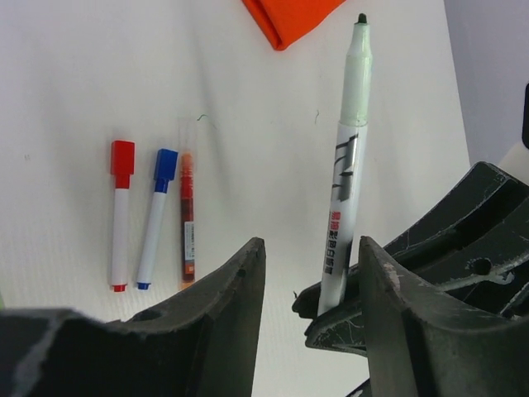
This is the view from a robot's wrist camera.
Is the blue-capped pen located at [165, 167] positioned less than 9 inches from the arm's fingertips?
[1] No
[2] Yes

2

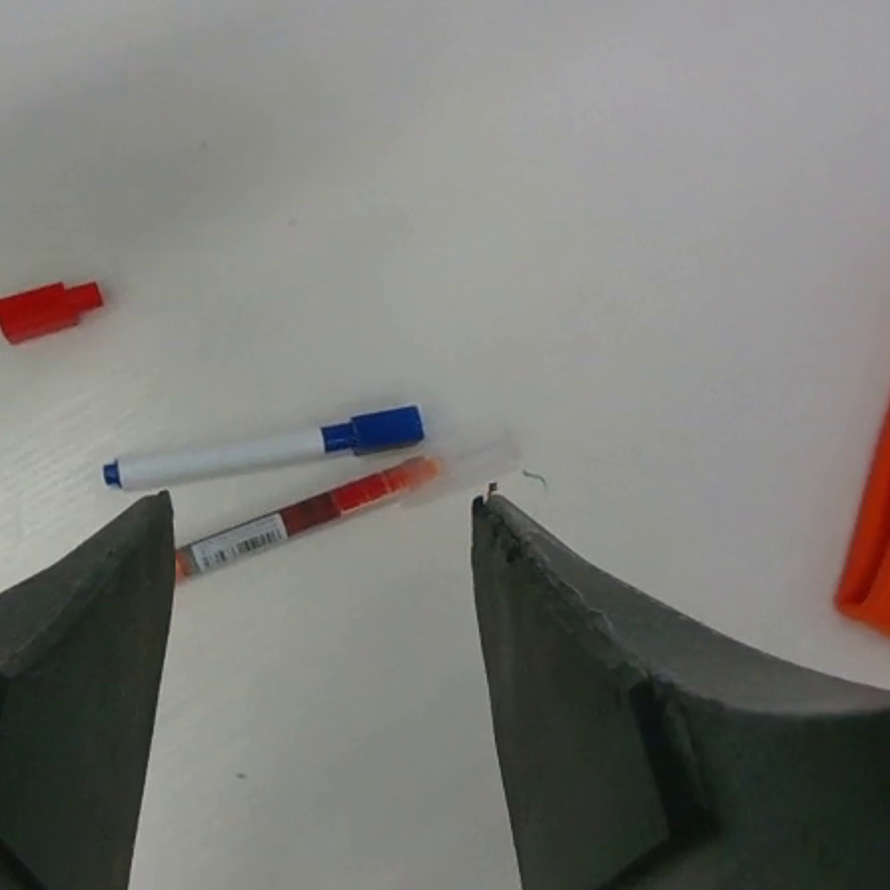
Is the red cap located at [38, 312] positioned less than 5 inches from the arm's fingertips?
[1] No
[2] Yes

1

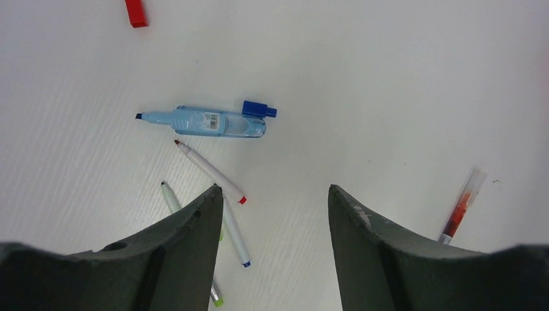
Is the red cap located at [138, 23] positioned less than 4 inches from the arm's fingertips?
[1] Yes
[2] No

2

